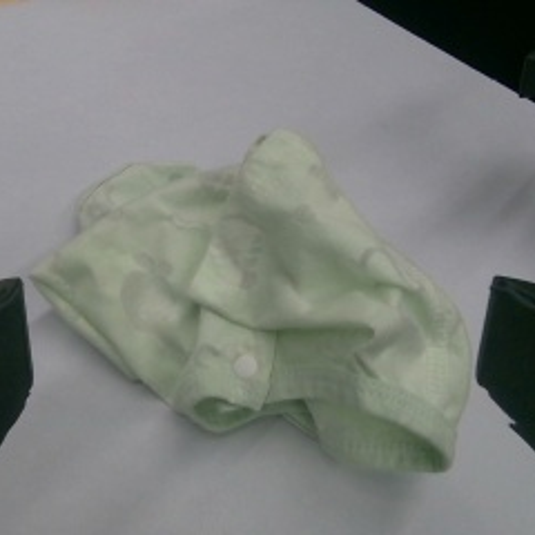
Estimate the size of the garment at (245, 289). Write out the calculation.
Actual size ≈ 19.6 cm
Edges: (126, 170), (427, 471)
Size in pixels = √((427 − 126)² + (471 − 170)²) = 426 px
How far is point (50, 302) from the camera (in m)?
0.20
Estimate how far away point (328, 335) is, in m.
0.17
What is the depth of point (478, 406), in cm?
22.4
